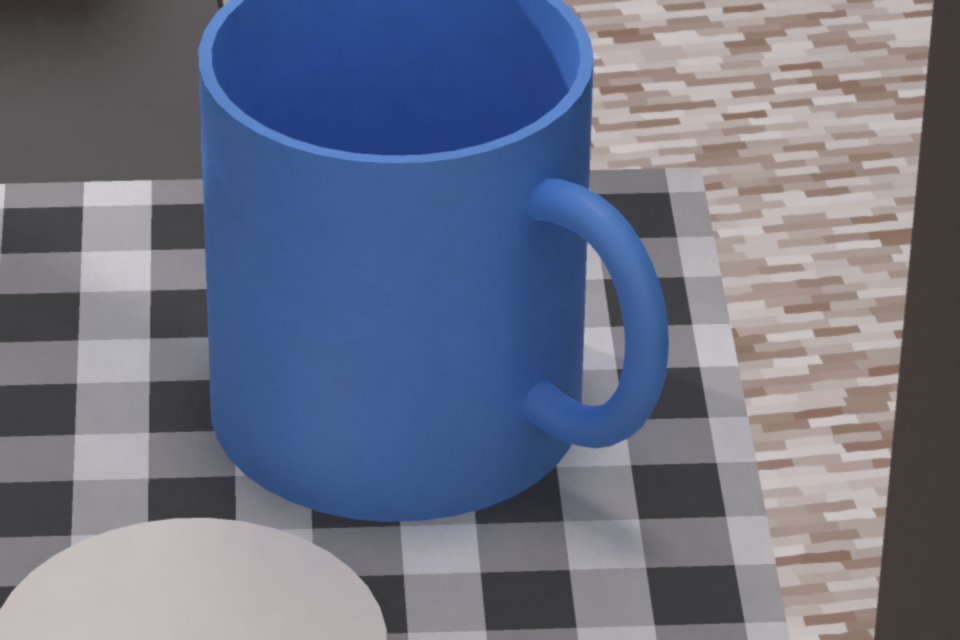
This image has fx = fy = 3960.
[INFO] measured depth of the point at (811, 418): 2.3 m
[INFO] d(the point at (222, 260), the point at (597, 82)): 1.6 m
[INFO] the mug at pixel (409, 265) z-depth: 0.9 m
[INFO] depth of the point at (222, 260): 0.9 m
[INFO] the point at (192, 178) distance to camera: 1.1 m
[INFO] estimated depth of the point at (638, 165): 2.5 m
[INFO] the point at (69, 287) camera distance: 1.0 m
